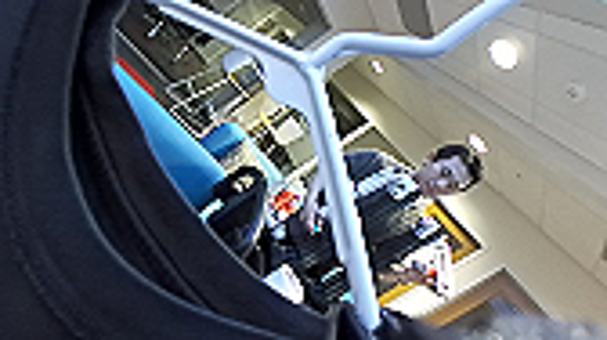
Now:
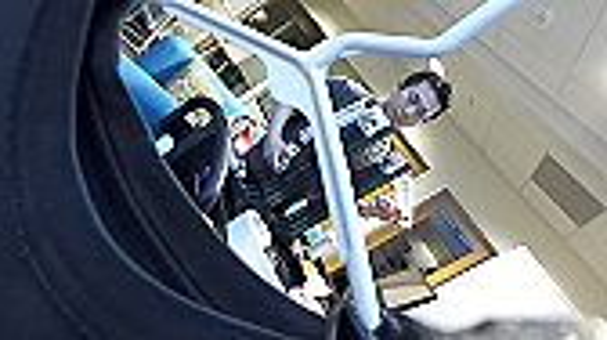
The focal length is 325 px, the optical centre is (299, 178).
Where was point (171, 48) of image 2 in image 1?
[226, 132]
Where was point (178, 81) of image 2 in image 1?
[231, 159]
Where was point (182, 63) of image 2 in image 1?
[236, 142]
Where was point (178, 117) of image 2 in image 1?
[227, 185]
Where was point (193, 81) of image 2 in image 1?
[243, 159]
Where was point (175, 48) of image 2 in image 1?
[229, 132]
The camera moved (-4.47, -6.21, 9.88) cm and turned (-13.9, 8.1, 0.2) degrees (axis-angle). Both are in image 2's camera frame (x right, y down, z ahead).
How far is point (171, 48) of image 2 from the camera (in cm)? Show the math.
Match in image 1: (226, 132)
Lens distortion: small
With the camera's turn undone = (226, 132) rotated by (13.9, -8.1, -0.2) degrees = (168, 43)
Disparity in y = 43 − 48 = -5 px, too small to triangulate
Depth ≈ 180.7 cm
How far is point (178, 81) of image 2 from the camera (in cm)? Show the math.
Match in image 1: (231, 159)
Lens distortion: small
With the camera's turn undone = (231, 159) rotated by (13.9, -8.1, -0.2) degrees = (176, 75)
Disparity in y = 75 − 81 = -6 px, too small to triangulate
Depth ≈ 184.1 cm
